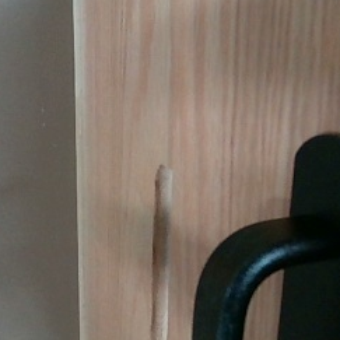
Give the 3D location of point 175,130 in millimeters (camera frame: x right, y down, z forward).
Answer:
(2, -16, 221)

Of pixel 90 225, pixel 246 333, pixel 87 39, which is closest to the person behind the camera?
pixel 246 333

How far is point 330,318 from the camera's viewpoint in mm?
138

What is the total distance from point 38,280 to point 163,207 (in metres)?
0.184

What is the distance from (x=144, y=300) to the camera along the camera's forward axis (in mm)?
275

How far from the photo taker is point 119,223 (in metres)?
0.302

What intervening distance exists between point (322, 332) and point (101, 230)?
0.216m

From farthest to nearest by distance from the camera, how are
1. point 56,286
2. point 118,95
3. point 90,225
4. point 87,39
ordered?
point 56,286, point 90,225, point 87,39, point 118,95

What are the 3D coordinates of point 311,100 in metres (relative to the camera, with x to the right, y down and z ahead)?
(0.035, -0.017, 0.142)

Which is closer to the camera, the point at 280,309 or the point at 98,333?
the point at 280,309

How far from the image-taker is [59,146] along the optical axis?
37.0cm

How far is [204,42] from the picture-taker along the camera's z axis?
0.631ft

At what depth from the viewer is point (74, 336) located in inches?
16.22

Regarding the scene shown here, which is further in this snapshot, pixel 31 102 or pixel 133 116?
pixel 31 102

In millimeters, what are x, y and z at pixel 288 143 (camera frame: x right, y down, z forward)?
(31, -7, 152)

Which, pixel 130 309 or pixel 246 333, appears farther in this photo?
pixel 130 309

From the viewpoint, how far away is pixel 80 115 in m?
0.363

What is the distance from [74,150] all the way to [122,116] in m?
0.101

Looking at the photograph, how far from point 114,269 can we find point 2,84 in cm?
13.9

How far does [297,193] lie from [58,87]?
247 mm

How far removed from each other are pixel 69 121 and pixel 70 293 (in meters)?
0.130

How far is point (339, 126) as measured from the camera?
0.133m

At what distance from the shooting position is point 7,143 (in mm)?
354
